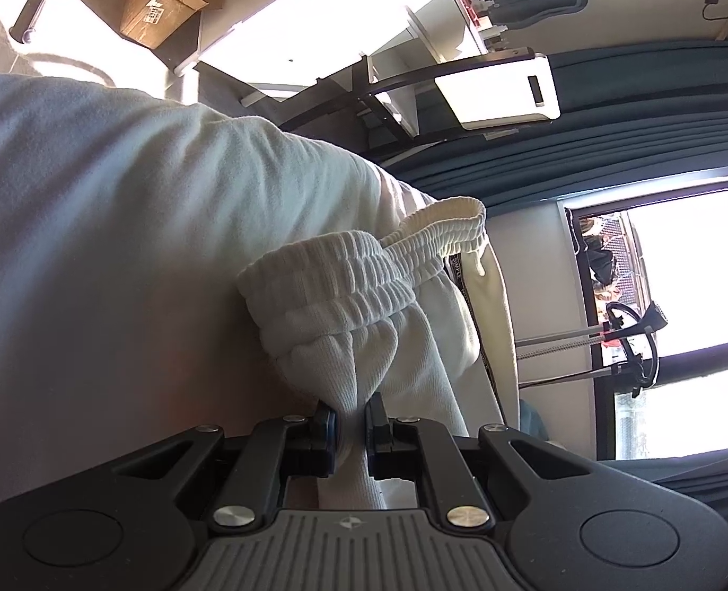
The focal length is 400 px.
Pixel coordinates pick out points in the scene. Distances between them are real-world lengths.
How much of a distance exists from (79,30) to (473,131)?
125.5 centimetres

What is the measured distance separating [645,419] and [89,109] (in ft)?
6.980

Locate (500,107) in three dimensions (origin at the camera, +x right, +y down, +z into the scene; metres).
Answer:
(0.435, -0.593, 1.105)

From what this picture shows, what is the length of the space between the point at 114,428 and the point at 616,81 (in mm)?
2037

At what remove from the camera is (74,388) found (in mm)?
96

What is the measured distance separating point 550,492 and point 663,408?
6.723 feet

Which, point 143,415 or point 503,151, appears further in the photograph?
point 503,151

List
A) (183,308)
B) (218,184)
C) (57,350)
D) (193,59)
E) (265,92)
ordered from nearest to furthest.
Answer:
(57,350) → (183,308) → (218,184) → (193,59) → (265,92)

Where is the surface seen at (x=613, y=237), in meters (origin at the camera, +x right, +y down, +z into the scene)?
(1.240, -0.293, 1.679)

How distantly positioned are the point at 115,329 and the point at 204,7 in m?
1.025

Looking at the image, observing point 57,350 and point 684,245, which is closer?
point 57,350

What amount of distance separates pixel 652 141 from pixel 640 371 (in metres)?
1.004

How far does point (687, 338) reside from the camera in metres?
1.434

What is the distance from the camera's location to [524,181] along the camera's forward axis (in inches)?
62.51

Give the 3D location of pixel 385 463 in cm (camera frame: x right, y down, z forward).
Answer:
(0.6, 4.4, 9.7)

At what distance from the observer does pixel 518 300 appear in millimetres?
1670

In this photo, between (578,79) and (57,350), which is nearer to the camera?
(57,350)

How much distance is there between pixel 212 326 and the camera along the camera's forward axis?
0.152 meters

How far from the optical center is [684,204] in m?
1.446

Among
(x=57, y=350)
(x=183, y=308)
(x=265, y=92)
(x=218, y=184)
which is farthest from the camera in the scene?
(x=265, y=92)

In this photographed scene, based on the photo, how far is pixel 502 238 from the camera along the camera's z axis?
171.9cm

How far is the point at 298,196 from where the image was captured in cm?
22.7

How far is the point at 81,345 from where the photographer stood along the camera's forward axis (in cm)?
10.1
